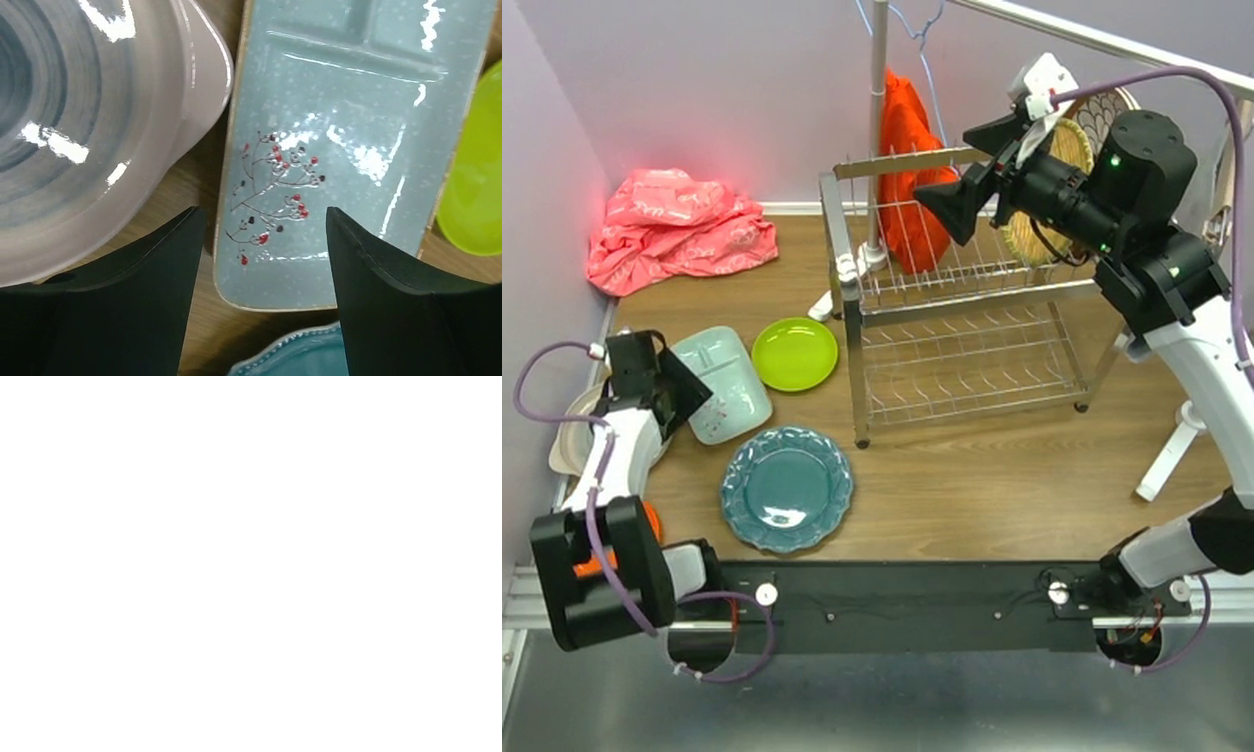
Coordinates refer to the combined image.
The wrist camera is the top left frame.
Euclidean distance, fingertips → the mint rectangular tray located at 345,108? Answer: Roughly 7.8 cm.
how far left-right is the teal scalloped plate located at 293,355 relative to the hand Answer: Right by 1.7 cm.
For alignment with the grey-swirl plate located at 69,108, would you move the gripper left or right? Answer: Left.
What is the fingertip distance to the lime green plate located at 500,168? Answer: Roughly 20.0 cm.
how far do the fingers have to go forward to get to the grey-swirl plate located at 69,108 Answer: Roughly 2.9 cm.
